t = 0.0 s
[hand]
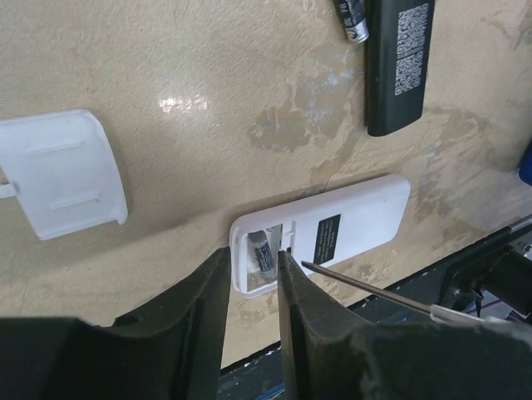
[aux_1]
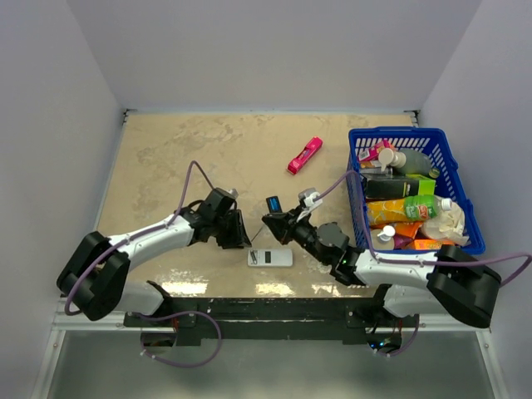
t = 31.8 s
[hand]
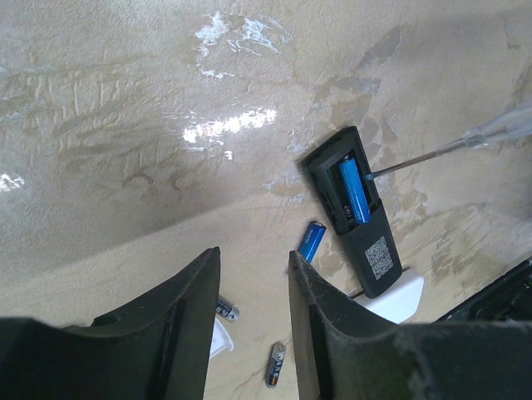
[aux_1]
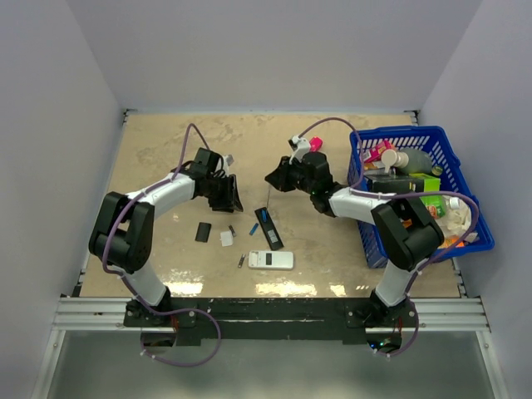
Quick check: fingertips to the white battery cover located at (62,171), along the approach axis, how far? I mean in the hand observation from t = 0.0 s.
1 centimeter
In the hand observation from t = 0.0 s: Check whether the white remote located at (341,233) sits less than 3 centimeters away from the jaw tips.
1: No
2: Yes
1
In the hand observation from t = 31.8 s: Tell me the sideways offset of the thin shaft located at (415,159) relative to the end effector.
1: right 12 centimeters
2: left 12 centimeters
1
